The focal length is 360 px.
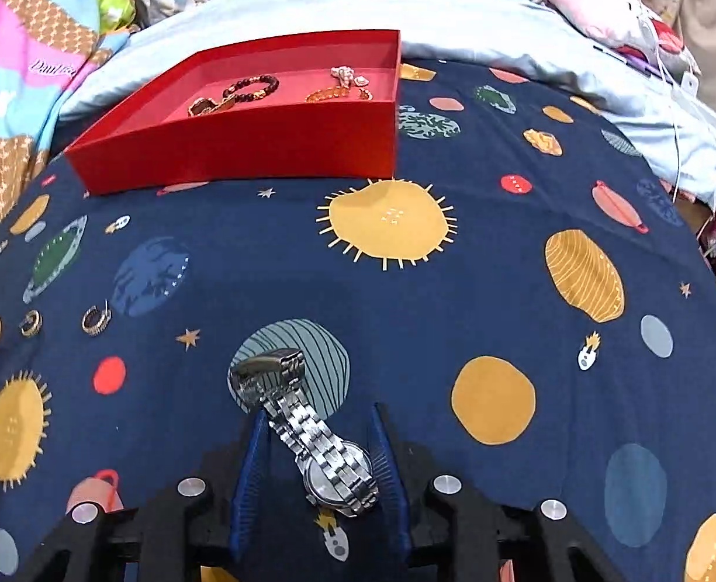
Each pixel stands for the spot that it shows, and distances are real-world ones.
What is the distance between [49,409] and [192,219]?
0.135 meters

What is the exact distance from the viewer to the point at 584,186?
0.212 metres

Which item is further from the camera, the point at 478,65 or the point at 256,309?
the point at 478,65

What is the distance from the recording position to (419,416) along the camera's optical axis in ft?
0.407

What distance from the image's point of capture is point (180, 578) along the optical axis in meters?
0.042

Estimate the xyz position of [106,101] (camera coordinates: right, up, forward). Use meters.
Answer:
(-0.346, 0.288, 0.375)

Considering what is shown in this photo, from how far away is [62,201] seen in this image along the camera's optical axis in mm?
242

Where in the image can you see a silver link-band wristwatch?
(314,432)

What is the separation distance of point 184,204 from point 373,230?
0.120 metres

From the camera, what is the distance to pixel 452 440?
118 millimetres

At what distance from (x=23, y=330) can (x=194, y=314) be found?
133 millimetres

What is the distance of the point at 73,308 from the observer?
6.41 inches

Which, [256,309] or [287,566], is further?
[256,309]

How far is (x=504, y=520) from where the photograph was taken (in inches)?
2.63

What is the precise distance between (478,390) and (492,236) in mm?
84

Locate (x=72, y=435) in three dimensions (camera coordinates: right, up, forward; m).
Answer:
(-0.129, -0.063, 0.117)

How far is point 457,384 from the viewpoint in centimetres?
13.1

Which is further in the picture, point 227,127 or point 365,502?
point 227,127
